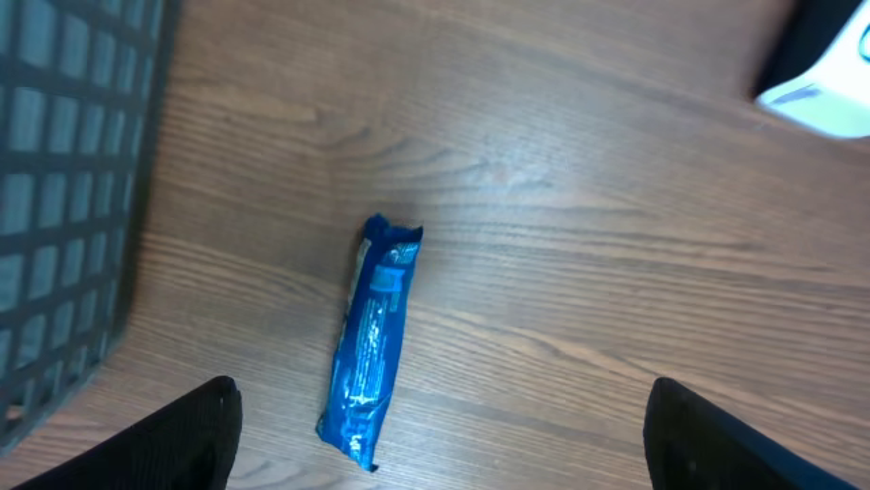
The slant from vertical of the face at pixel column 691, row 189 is 90°.
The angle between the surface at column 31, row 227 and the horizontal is 84°.
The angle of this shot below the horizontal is 81°.
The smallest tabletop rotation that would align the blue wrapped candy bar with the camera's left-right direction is 77°.
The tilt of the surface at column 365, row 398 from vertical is 83°.
